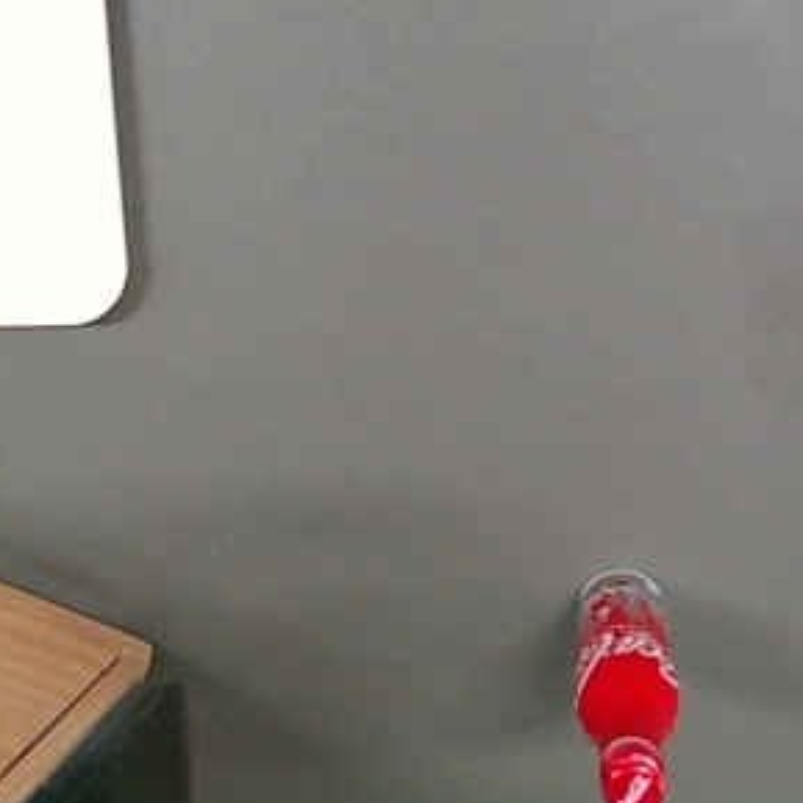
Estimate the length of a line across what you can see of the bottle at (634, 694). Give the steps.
Physical size ≈ 4.8 cm
Edges: (576, 694), (679, 694)
Size in pixels = 679 - 576 = 103 px
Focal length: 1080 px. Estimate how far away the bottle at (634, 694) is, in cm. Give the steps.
Distance = focal length × physical size / size in pixels = 1080 × 4.8 / 103 = 50.3 cm
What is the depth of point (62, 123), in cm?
59.1
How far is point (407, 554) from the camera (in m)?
0.629
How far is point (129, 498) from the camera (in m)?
0.624
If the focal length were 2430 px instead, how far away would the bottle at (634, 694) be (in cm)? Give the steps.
Distance = focal length × physical size / size in pixels = 2430 × 4.8 / 103 = 113.2 cm
